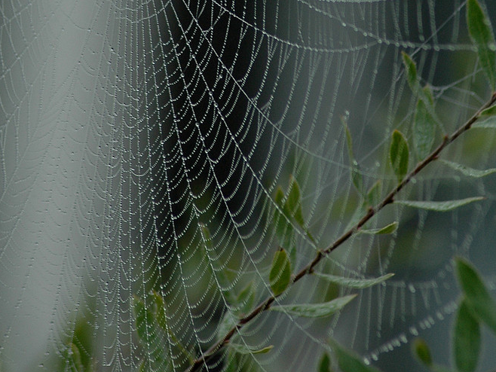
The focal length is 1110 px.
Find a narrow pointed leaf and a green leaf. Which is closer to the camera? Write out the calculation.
Narrow pointed leaf: pixel (313, 307), depth ≈ 33.8 cm
Green leaf: pixel (152, 335), depth ≈ 38.4 cm
Compare the depths: 33.8 < 38.4
Closer: narrow pointed leaf
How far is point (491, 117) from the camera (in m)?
0.323
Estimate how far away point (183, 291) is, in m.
0.558
